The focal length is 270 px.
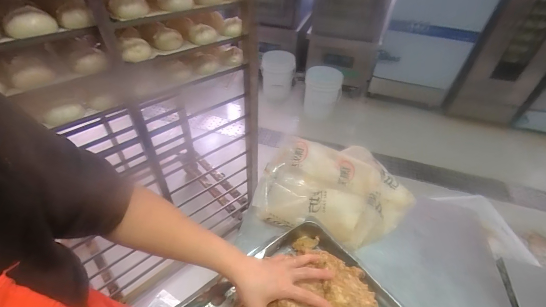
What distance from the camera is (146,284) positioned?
1.129 metres

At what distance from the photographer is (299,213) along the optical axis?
0.634 m

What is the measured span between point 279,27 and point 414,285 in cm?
202.7

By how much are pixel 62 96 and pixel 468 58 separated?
2288 mm

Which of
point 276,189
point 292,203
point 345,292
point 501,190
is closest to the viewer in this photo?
point 345,292

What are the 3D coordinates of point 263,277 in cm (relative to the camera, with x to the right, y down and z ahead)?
(-1.4, 18.9, 40.4)

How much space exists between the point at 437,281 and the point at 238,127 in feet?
5.936

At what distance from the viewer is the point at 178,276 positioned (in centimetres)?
127.8

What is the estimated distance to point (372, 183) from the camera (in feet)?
2.127

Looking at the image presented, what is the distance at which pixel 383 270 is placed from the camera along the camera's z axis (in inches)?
23.32

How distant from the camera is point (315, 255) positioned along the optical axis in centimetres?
47.7

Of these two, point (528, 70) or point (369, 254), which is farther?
point (528, 70)

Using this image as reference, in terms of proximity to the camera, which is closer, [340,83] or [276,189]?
[276,189]

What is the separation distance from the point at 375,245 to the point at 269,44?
93.65 inches

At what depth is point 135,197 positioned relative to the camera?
0.345 m

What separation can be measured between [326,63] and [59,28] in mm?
2158

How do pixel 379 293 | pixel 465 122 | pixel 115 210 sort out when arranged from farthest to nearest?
pixel 465 122
pixel 379 293
pixel 115 210

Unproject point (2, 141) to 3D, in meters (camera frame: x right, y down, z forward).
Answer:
(-0.178, -0.008, 0.175)

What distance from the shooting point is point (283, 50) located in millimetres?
2474

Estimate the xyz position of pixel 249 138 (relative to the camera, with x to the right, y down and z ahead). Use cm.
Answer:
(-9.8, -6.1, 110.2)

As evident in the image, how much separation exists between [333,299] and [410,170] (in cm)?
183.5

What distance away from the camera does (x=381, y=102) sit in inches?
92.32
